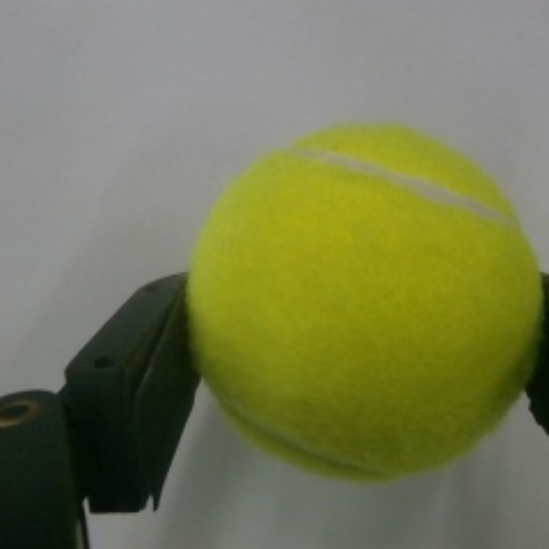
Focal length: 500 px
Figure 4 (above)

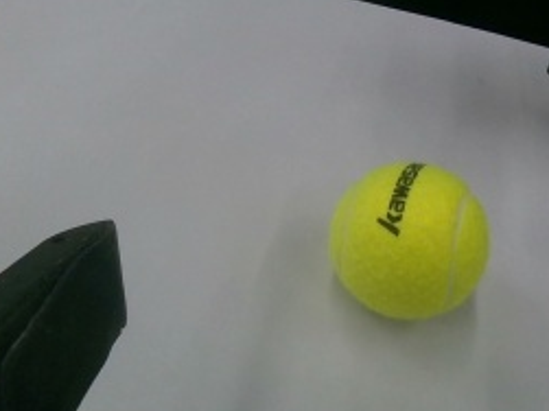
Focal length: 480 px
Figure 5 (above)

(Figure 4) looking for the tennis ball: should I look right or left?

right

